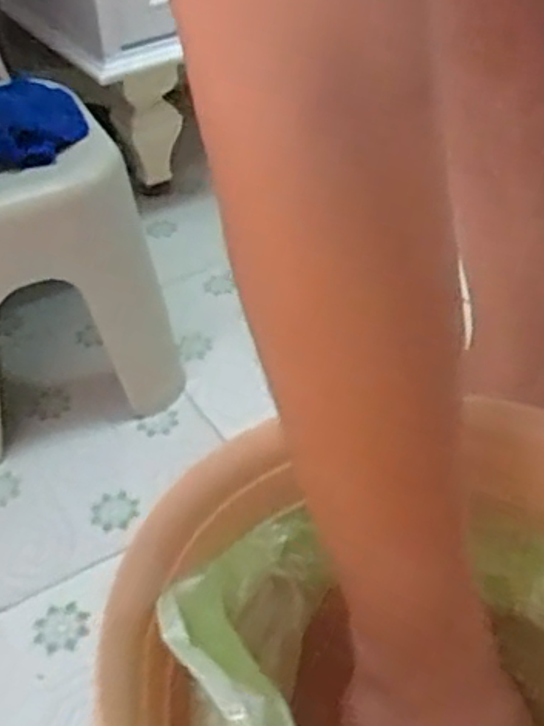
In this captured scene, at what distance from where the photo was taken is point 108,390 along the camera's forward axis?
849 mm

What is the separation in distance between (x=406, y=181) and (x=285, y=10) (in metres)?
0.08

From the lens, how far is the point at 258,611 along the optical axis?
397mm

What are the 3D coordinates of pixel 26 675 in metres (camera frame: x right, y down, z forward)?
(-0.169, 0.211, 0.639)

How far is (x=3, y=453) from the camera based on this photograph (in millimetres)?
769

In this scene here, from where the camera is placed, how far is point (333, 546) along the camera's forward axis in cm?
39.1

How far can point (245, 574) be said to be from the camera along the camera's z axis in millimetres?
401

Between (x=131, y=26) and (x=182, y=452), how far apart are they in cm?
45.5

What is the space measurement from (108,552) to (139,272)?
226mm

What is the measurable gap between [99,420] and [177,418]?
2.80 inches

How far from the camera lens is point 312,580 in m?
0.42

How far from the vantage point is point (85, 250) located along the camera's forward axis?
704 millimetres

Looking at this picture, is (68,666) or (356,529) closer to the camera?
(356,529)

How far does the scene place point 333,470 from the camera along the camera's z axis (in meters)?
0.36

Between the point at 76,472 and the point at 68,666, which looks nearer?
the point at 68,666

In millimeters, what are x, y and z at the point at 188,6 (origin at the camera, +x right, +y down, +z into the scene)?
(-25, -110, 265)

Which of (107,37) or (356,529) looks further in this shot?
(107,37)

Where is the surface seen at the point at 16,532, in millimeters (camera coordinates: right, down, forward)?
(-202, 131, 718)

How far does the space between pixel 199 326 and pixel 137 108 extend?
292mm

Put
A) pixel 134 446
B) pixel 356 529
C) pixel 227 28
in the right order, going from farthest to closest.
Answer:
pixel 134 446 → pixel 356 529 → pixel 227 28

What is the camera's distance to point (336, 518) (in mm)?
379

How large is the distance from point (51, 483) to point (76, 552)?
0.07m

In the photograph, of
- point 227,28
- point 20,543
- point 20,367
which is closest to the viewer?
point 227,28
